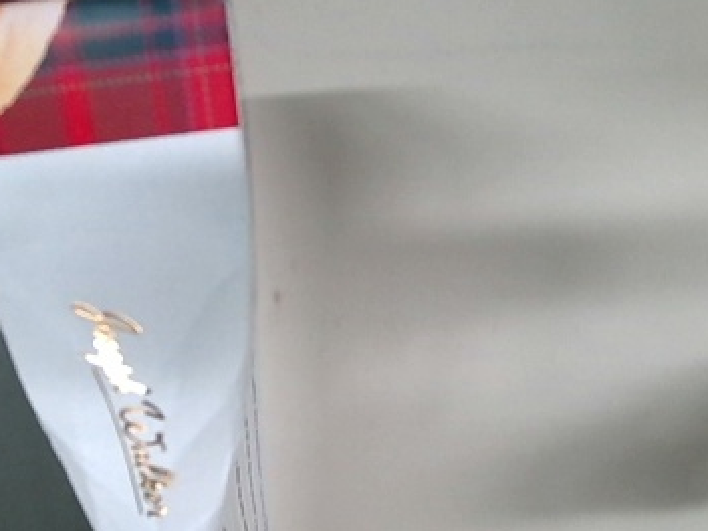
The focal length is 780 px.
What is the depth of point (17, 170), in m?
0.115
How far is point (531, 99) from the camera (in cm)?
26.7
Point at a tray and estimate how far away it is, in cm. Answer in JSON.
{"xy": [559, 237], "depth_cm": 27.6}
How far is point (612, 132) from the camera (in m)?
0.268
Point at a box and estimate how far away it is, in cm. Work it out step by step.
Location: (105, 297)
Endpoints: (5, 342), (250, 284)
Apparent size = sqrt((250 - 5)^2 + (342 - 284)^2) = 252 px
True size: about 3.9 cm
Distance from the camera = focal length * true size / apparent size = 780 * 3.9 / 252 = 12.1 cm
